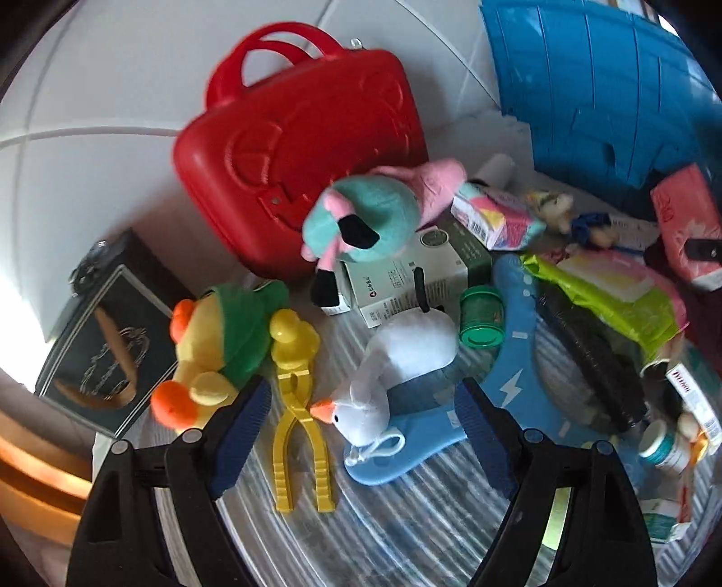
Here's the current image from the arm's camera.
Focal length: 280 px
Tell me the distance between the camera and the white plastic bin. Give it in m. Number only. Not in frame
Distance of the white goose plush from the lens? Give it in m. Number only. 0.203
